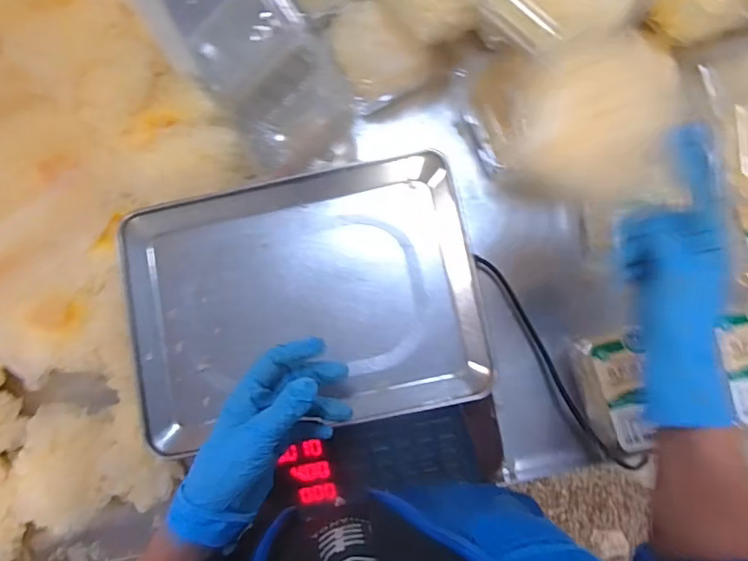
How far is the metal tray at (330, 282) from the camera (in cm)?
51.1
